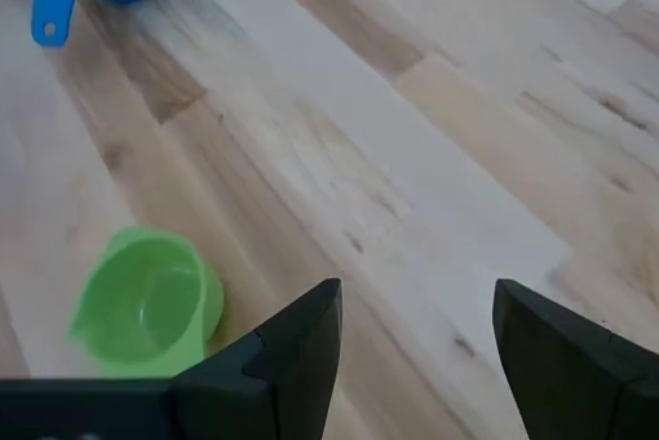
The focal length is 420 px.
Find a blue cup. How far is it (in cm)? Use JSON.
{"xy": [43, 29], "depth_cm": 29.0}
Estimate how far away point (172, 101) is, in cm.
29.2
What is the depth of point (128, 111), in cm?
29.5
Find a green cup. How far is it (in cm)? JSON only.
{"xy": [149, 309], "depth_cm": 22.6}
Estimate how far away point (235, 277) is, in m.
0.233
